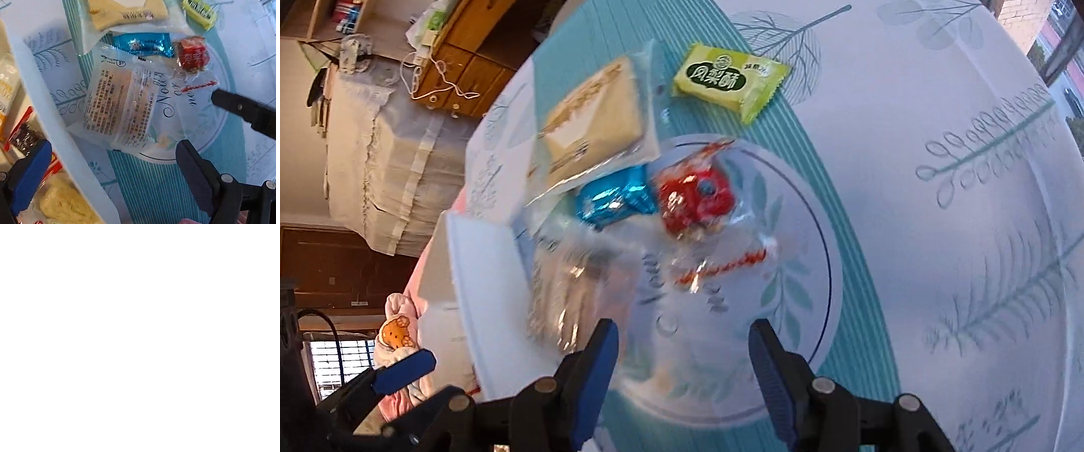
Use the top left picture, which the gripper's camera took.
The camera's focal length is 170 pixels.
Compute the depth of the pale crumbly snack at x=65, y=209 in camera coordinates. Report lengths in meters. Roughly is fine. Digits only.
0.18
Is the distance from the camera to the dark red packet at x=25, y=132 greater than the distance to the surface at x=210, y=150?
no
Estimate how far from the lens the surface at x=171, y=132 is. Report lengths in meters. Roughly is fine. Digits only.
0.25
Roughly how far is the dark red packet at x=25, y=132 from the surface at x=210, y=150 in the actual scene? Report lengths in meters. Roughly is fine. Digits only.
0.27
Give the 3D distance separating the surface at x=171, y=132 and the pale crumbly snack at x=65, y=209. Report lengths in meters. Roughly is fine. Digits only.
0.18
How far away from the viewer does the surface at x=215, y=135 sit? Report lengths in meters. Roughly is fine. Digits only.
0.26
